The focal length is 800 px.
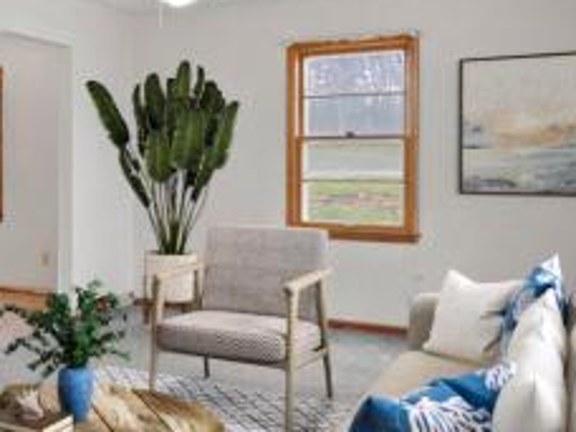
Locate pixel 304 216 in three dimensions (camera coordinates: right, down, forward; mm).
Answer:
(100, -6, 6398)

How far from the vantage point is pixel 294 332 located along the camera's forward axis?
3818 mm

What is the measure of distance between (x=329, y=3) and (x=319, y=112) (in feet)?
2.70

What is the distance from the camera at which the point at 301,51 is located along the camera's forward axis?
6284 mm

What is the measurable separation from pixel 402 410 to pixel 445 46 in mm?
4650

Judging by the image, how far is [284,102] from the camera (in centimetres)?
635

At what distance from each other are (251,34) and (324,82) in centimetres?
70

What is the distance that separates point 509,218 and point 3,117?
4.40 meters

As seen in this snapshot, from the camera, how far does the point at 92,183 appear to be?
6222 millimetres

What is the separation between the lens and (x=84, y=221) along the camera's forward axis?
242 inches

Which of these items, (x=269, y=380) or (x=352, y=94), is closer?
(x=269, y=380)

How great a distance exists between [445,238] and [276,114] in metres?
1.54

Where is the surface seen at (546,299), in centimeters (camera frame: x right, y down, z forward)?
(81, 26, 286)

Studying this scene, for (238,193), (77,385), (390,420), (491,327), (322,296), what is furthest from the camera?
(238,193)

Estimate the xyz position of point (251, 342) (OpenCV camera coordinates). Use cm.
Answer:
(-18, 58, 377)

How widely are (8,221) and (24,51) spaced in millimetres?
1602

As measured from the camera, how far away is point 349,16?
6.13 metres

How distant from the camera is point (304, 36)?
246 inches

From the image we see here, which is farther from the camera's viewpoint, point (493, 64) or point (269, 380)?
point (493, 64)

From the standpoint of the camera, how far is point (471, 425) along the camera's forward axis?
1727 millimetres

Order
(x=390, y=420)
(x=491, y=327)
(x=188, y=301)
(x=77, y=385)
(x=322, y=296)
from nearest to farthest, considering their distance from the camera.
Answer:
(x=390, y=420) → (x=77, y=385) → (x=491, y=327) → (x=322, y=296) → (x=188, y=301)

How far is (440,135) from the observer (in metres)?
6.00

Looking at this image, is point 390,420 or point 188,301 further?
point 188,301
